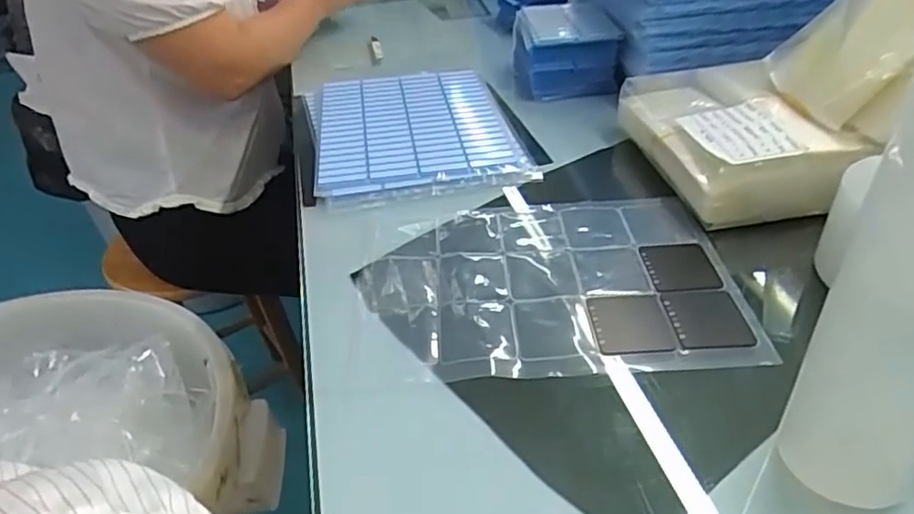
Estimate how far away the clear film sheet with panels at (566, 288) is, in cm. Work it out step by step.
Opposite edges: (364, 302), (734, 280)
Physical size: about 28.0 cm
Size in pixels = sqrt((734 - 364)^2 + (302 - 280)^2) = 371 px
Focal length: about 630 px
Distance = focal length * physical size / size in pixels = 630 * 28.0 / 371 = 47.5 cm
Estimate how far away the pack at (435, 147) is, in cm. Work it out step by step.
Opposite edges: (310, 191), (535, 162)
Physical size: about 24.8 cm
Size in pixels = sqrt((535 - 310)^2 + (191 - 162)^2) = 227 px
Distance = focal length * physical size / size in pixels = 630 * 24.8 / 227 = 68.8 cm
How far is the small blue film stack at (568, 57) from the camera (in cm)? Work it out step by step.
Opposite edges: (512, 35), (623, 35)
Physical size: about 13.6 cm
Size in pixels = 623 - 512 = 111 px
Distance = focal length * physical size / size in pixels = 630 * 13.6 / 111 = 77.2 cm
